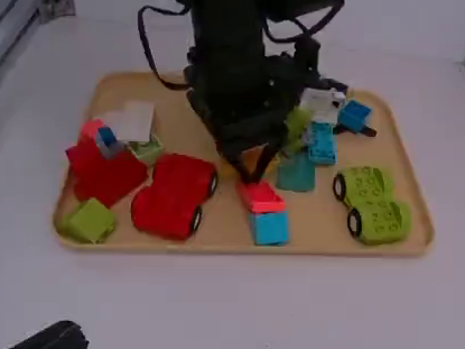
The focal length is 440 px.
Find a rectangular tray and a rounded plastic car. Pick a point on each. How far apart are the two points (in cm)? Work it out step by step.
Rectangular tray: pixel (321, 231), depth ~ 45.2 cm
Rounded plastic car: pixel (169, 193), depth ~ 42.0 cm
Offset across the image ~ 15.1 cm
Depth offset = 45.2 - 42.0 = 3.2 cm
Total distance = sqrt(offset across the image**2 + depth offset**2) = sqrt(15.1**2 + 3.2**2) = 15.4 cm
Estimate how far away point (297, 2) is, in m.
0.346
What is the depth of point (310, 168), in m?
0.495
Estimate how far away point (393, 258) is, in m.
0.447
